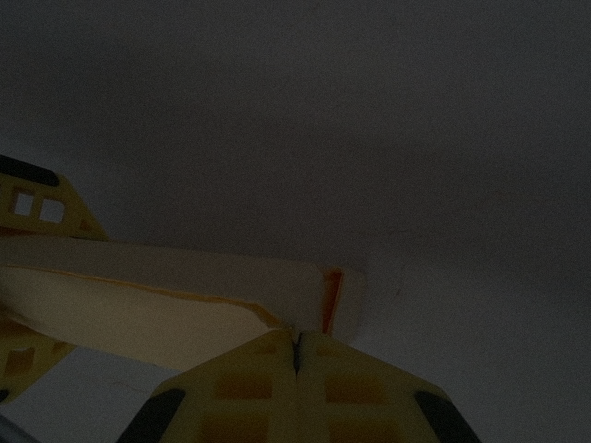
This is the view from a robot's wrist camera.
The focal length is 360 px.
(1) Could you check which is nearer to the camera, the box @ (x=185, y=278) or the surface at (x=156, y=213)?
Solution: the box @ (x=185, y=278)
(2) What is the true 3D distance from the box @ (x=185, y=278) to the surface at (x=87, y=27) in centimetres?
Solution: 27.8 cm
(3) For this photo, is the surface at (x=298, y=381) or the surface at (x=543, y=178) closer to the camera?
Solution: the surface at (x=298, y=381)
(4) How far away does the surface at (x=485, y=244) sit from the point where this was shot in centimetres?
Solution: 19.6 cm
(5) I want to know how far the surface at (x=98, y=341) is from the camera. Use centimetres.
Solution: 13.3 cm
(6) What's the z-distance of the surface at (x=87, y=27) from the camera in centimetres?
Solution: 28.6 cm
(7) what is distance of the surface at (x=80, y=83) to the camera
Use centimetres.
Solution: 28.2 cm
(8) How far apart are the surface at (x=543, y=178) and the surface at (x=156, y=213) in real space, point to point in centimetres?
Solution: 23.7 cm
